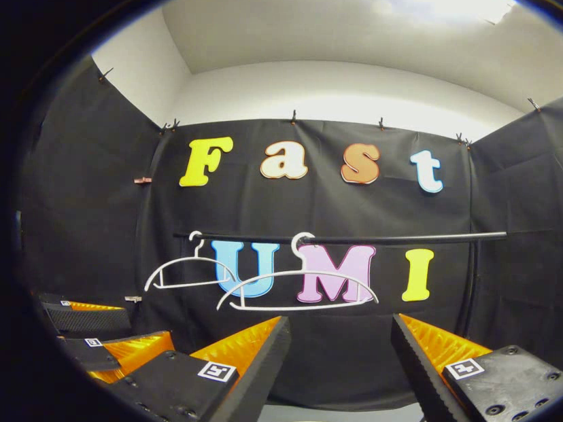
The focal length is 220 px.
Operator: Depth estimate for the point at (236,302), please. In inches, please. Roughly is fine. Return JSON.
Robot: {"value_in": 38}
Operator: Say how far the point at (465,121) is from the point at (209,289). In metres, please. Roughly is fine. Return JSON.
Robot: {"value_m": 2.36}
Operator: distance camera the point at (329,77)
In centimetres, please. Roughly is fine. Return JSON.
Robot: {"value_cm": 154}
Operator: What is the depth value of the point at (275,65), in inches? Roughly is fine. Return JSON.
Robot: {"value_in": 65}
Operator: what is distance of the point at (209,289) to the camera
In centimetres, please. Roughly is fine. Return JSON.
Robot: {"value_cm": 98}
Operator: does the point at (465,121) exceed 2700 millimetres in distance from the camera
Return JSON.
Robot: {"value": false}
